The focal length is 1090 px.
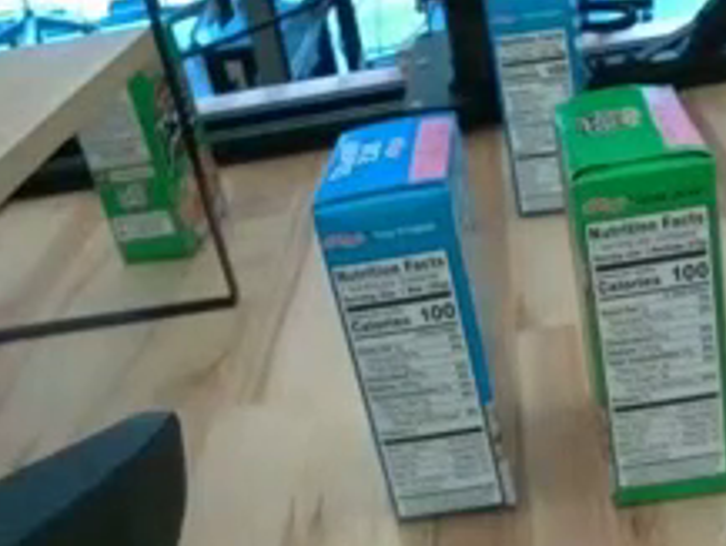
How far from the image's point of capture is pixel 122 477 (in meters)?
0.095

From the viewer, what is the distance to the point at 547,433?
1.404ft

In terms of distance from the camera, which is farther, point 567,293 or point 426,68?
point 426,68

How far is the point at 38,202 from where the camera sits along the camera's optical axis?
2.705 ft

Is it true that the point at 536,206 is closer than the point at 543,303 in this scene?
No

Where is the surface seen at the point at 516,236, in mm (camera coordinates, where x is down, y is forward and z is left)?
(-20, 595, -86)

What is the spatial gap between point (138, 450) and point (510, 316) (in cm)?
42.9

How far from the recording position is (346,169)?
365mm

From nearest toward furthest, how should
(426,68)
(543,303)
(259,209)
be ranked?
(543,303) → (259,209) → (426,68)

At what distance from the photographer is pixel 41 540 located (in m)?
0.082

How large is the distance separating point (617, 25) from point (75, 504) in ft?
2.683

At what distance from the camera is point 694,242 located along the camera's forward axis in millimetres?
325

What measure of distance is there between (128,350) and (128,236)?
0.362 feet

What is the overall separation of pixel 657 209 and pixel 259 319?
29.4 centimetres

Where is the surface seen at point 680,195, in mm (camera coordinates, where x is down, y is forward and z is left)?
(-23, 319, -96)

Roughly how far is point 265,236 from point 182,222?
53 millimetres

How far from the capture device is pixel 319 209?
1.124 feet

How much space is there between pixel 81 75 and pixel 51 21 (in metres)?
3.427

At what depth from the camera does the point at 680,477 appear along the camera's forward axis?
14.42 inches

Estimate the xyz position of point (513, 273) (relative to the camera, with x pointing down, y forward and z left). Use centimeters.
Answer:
(0.0, 55.8, -7.9)

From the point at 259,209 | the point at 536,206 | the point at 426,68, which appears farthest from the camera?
the point at 426,68

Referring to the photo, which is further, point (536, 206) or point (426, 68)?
point (426, 68)

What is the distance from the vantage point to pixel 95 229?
2.455ft
